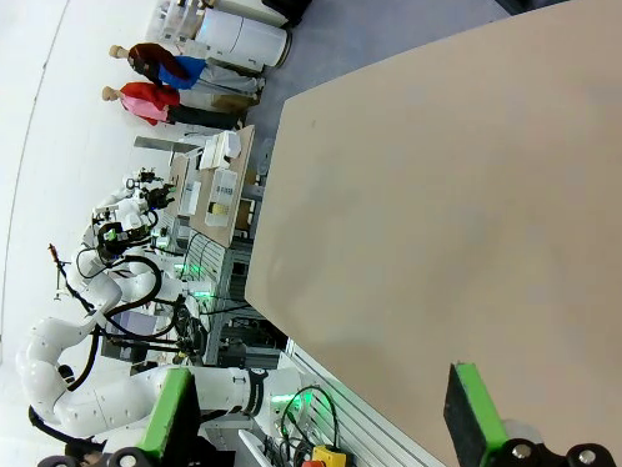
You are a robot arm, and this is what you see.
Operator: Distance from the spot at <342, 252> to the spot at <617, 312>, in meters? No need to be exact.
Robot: approximately 0.54 m
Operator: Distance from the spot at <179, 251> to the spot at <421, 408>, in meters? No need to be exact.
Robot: approximately 3.43 m
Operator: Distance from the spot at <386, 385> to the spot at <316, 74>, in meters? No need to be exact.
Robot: approximately 3.36 m
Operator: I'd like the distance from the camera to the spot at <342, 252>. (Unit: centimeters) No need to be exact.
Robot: approximately 85 cm
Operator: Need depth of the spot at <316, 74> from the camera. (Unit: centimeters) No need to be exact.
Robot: approximately 363 cm
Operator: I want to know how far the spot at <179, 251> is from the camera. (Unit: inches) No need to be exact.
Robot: approximately 148 in
